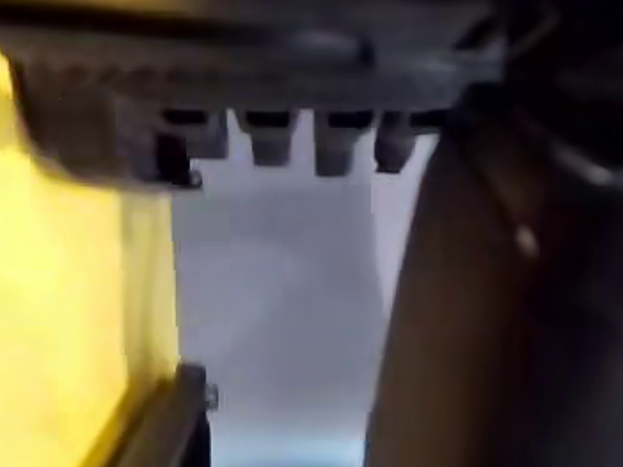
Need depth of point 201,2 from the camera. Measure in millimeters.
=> 46 millimeters
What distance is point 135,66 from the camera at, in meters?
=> 0.058 meters
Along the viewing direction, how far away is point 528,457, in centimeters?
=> 5.3 centimeters
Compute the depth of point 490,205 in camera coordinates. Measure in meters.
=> 0.055 meters
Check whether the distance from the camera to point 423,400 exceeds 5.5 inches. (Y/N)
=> N
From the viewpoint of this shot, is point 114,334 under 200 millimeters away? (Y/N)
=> N
